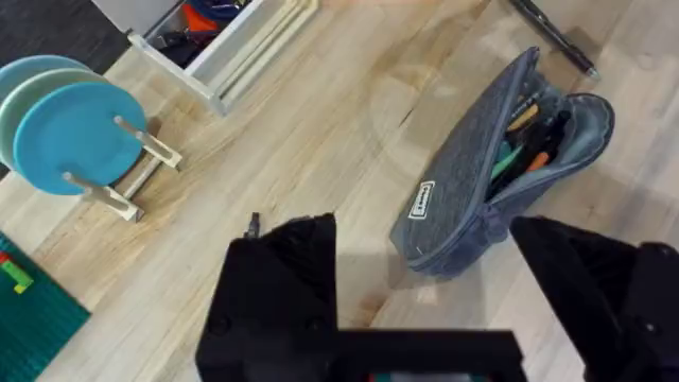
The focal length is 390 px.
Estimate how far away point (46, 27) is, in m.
1.54
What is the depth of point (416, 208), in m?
0.35
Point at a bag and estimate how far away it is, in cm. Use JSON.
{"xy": [453, 221], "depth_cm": 30.7}
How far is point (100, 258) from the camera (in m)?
0.39
